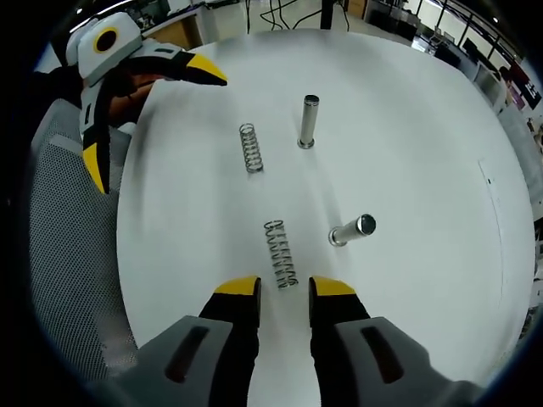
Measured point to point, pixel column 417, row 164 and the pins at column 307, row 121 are 140 millimetres apart.
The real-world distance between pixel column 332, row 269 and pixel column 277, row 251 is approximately 46 millimetres.
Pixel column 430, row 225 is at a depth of 136 millimetres.
